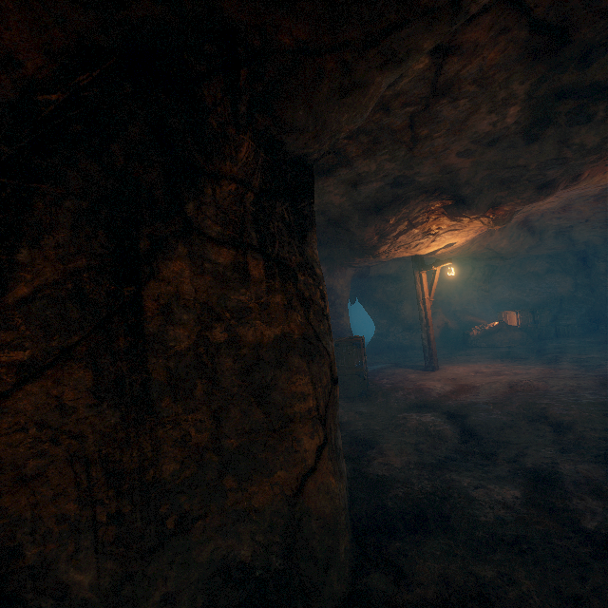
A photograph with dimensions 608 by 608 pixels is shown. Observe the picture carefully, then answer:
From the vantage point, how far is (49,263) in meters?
2.30

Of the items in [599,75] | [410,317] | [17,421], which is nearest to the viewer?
[17,421]

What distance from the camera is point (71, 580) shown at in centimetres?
239

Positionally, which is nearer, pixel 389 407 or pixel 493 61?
pixel 493 61

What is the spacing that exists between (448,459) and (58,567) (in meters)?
4.94

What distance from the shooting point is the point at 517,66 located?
371 cm

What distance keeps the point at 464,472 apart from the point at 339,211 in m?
5.98

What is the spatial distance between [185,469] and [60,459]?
96 centimetres

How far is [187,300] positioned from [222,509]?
1.95 m

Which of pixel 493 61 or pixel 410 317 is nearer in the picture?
pixel 493 61

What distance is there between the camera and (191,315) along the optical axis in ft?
9.26

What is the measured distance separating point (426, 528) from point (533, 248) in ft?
53.0

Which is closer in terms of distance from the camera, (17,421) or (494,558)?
(17,421)

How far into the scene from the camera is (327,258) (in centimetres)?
1388

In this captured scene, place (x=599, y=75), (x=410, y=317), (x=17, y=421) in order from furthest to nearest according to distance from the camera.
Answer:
(x=410, y=317)
(x=599, y=75)
(x=17, y=421)

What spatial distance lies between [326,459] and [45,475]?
2408mm

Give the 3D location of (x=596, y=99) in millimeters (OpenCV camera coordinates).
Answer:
(4178, -2928, 4348)

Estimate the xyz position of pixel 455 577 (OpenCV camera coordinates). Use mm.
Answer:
(1351, 2436, 2711)

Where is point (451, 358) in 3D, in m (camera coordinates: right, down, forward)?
(6.93, 2.56, 14.26)

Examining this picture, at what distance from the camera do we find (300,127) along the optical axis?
306cm

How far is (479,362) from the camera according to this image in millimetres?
12852

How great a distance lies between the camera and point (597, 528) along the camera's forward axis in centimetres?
312

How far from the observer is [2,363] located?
2.12 metres
